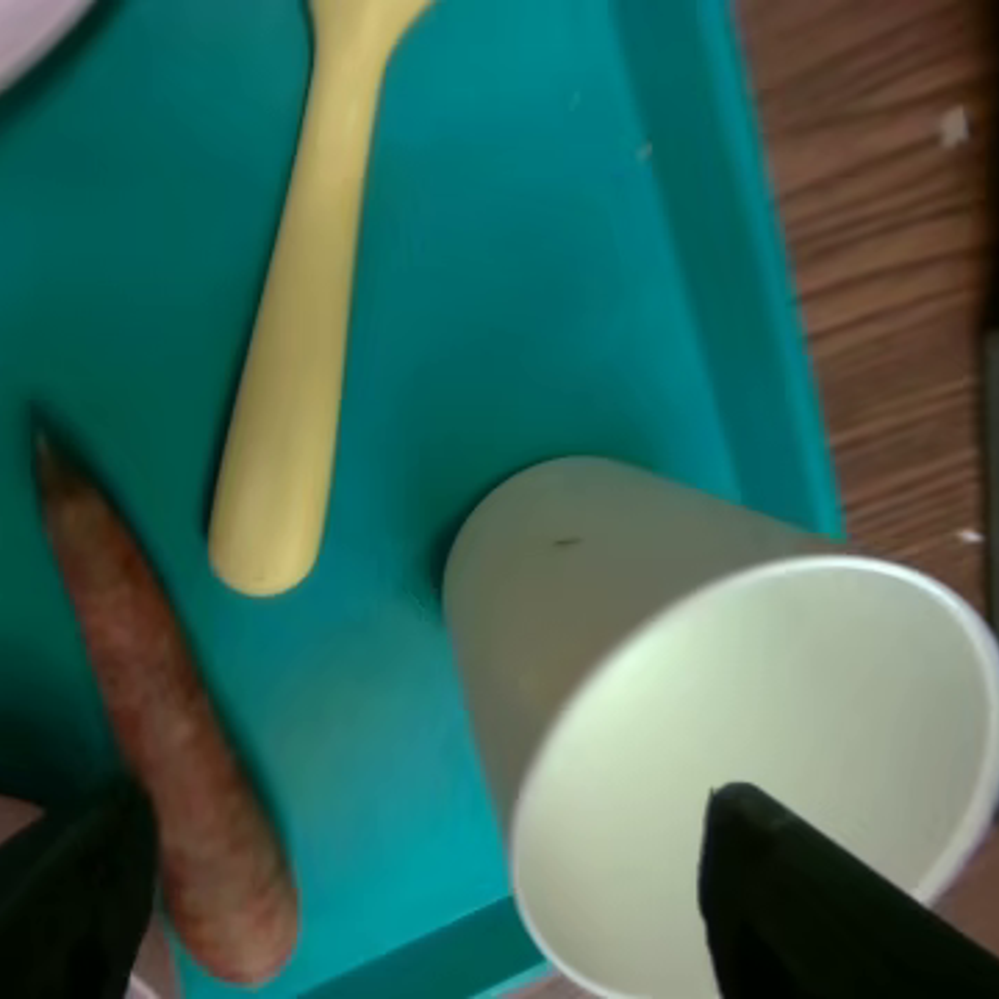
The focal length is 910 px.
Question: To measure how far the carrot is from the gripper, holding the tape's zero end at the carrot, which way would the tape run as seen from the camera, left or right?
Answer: Right.

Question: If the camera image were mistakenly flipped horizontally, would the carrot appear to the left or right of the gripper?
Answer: Right.

